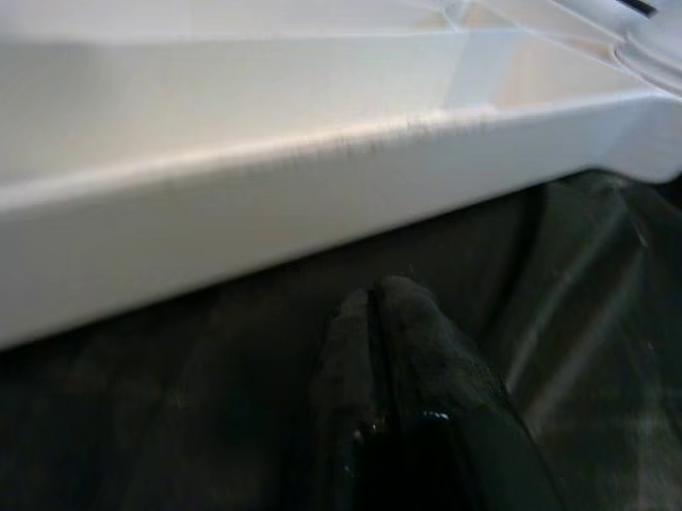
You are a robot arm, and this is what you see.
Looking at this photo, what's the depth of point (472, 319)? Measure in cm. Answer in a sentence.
Its depth is about 12.8 centimeters.

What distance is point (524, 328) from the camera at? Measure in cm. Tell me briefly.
About 13.0 centimeters.

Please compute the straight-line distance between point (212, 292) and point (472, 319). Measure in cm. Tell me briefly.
Approximately 7.5 centimeters.

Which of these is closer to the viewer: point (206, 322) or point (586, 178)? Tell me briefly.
point (206, 322)

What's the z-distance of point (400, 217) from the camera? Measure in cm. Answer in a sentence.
The camera is 13.4 centimeters from point (400, 217).

